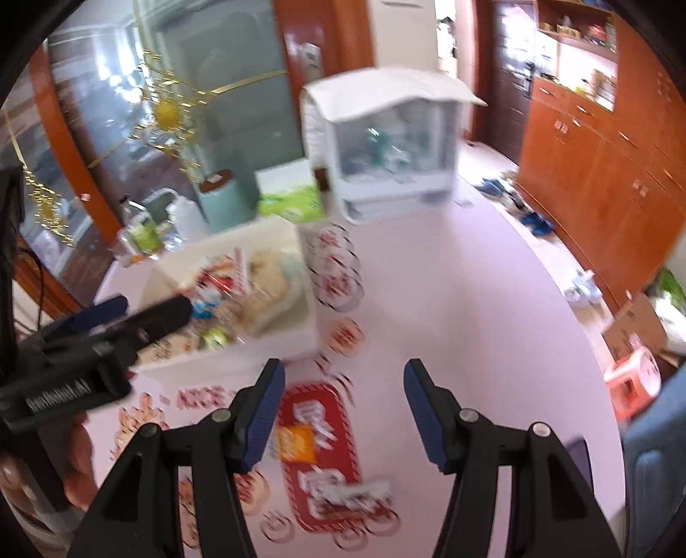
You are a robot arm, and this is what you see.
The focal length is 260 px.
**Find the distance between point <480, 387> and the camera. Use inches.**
12.0

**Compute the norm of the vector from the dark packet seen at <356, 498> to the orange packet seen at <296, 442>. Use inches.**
4.0

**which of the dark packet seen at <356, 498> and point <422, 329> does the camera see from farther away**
point <422, 329>

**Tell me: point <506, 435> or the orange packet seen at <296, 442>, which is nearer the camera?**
point <506, 435>

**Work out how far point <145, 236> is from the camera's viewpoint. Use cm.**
51.6

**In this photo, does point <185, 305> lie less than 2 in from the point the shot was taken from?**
no

